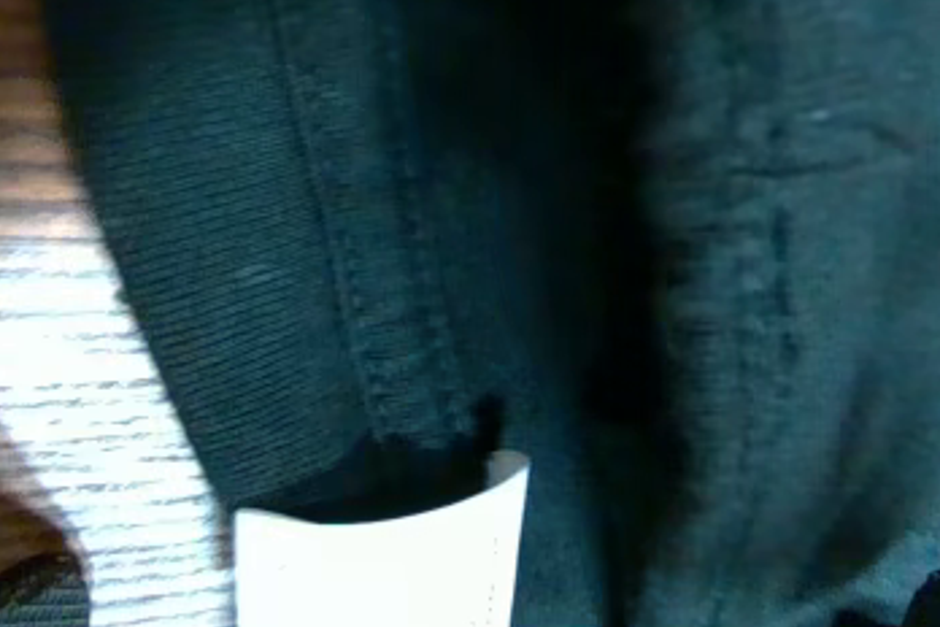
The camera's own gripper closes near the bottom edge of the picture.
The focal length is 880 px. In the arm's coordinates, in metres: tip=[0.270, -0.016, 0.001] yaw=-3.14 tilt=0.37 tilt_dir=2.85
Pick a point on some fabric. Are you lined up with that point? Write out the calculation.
Fabric: pixel (690, 131)
Going straight down, the gripper lands at: (468, 553)
Error right in the image ~ 0.026 m
Error up in the image ~ 0.046 m
Image right, in the arm's axes = (cos(yaw), sin(yaw)) = (cos(-3.14), sin(-3.14)) = (-1.000, -0.002)
Image up, in the arm's axes = (-sin(yaw), cos(yaw)) = (0.002, -1.000)
Move = error right * image right + error up * image up = 0.026 * (-1.000, -0.002) + 0.046 * (0.002, -1.000) = (-0.026, -0.046) m
New position = tip + move = (0.270, -0.016) + (-0.026, -0.046) = (0.244, -0.062) m
Distance to move = sqrt((-0.026)**2 + (-0.046)**2) = 0.053 m
Lined up (within 0.02 m)? 0.053 >= 0.02, so no
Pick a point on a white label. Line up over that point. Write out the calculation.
White label: pixel (371, 598)
Going straight down, the gripper lands at: (468, 553)
Error right in the image ~ -0.012 m
Error up in the image ~ -0.005 m
Image right, in the arm's axes = (cos(yaw), sin(yaw)) = (cos(-3.14), sin(-3.14)) = (-1.000, -0.002)
Image up, in the arm's axes = (-sin(yaw), cos(yaw)) = (0.002, -1.000)
Move = error right * image right + error up * image up = -0.012 * (-1.000, -0.002) + (-0.005) * (0.002, -1.000) = (0.012, 0.005) m
New position = tip + move = (0.270, -0.016) + (0.012, 0.005) = (0.282, -0.011) m
Distance to move = sqrt(0.012**2 + 0.005**2) = 0.013 m
Lined up before the move (within 0.02 m)? 0.013 < 0.02, so yes
